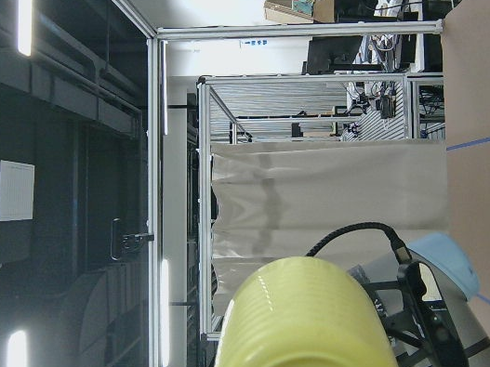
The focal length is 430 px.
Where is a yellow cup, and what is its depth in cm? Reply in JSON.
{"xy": [302, 334], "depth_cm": 16.4}
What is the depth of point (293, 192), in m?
1.94
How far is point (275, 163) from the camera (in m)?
1.94
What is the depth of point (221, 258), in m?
1.97
